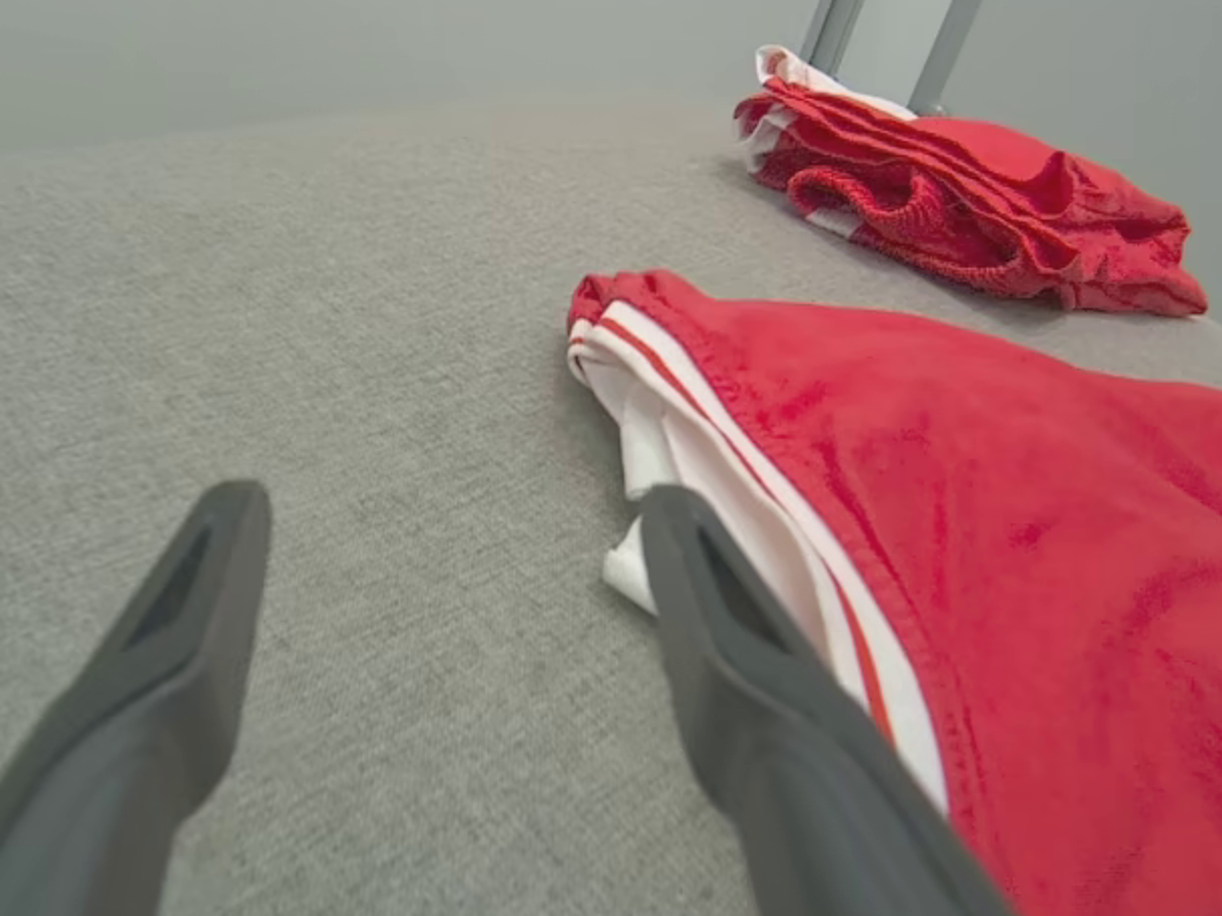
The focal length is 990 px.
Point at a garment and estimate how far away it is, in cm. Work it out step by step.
Location: (995, 210)
Endpoints: (946, 276), (999, 128)
Apparent span = √((999 - 946)² + (276 - 128)²) = 157 px
True span ≈ 6.0 cm
Depth = focal length · true span / apparent span = 990 · 6.0 / 157 = 37.8 cm
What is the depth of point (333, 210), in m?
0.32
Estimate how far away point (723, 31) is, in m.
1.00
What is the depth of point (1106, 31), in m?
0.91
